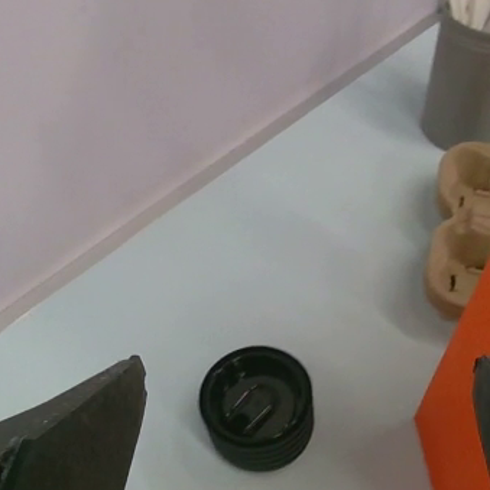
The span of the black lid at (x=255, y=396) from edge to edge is 8.6cm.
